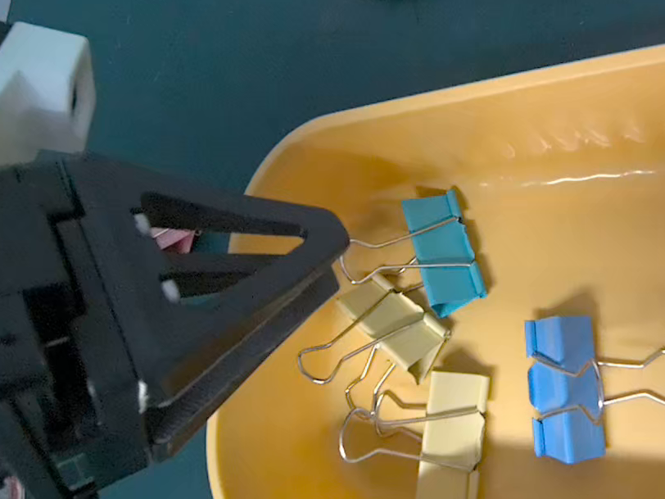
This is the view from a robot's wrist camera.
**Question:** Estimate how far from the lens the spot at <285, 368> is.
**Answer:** 27.2 cm

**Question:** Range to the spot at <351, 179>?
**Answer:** 27.8 cm

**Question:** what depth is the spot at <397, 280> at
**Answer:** 27.7 cm

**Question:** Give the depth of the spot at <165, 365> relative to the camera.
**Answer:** 14.3 cm

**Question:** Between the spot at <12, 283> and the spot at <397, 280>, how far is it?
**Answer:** 16.8 cm

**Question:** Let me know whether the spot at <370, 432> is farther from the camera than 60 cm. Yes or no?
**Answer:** no

